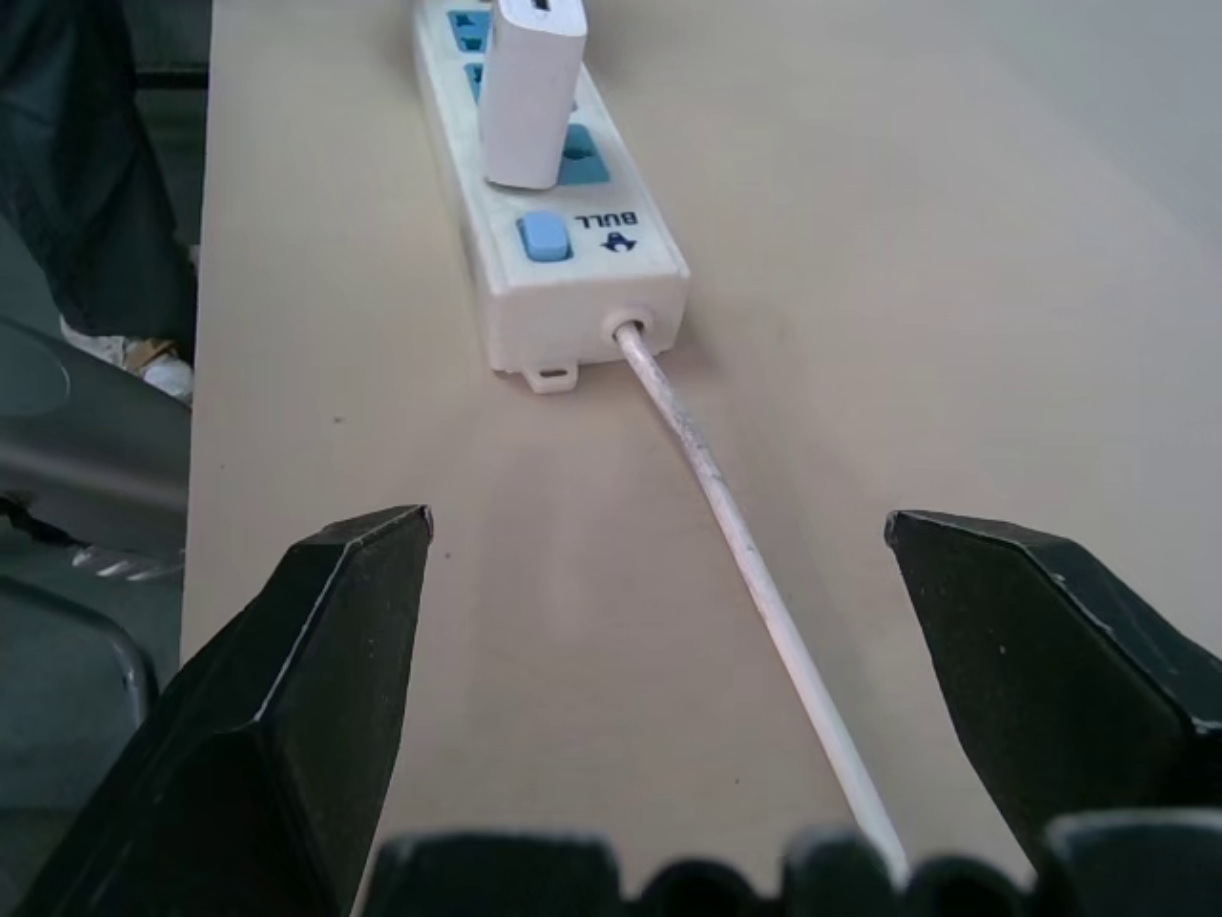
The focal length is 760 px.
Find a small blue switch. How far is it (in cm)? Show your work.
Location: (543, 234)
Opposite edges: (522, 242), (568, 231)
Apparent span = √((568 - 522)² + (242 - 231)²) = 47 px
Real span ≈ 1.4 cm
Depth = focal length × real span / apparent span = 760 × 1.4 / 47 = 22.6 cm
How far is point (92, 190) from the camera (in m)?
0.897
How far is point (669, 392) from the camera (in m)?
0.216
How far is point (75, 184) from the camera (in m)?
0.884
